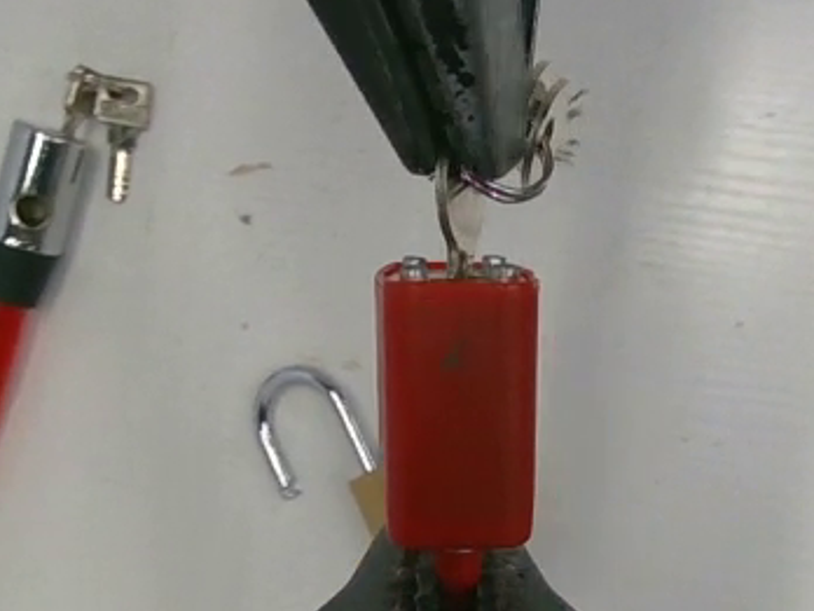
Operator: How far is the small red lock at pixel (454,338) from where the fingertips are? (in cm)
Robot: Roughly 6 centimeters
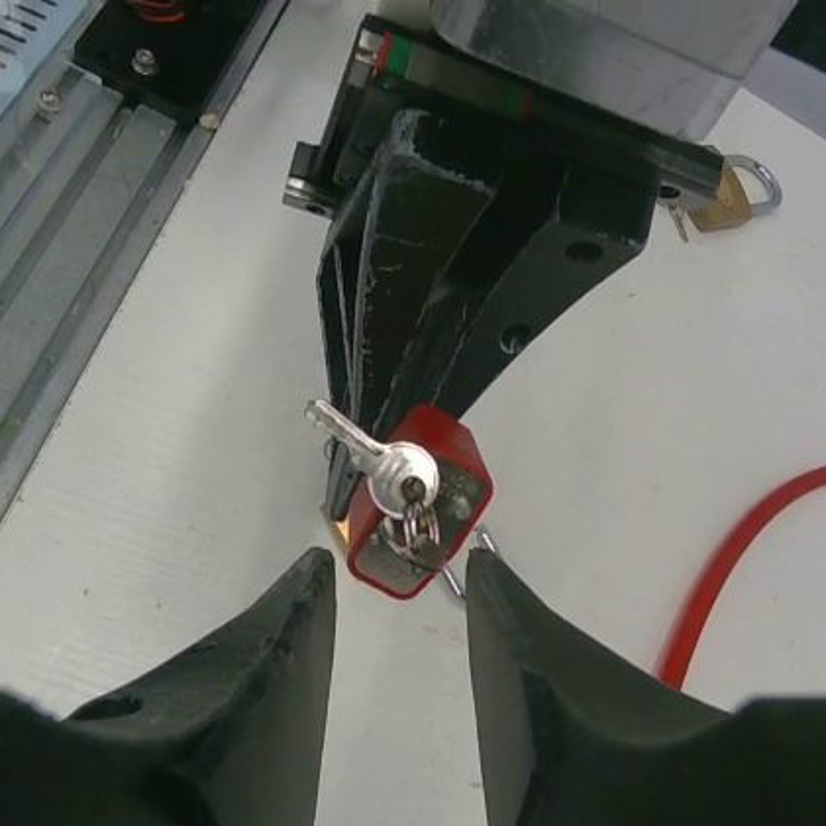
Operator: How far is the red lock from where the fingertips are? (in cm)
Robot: Roughly 2 centimeters
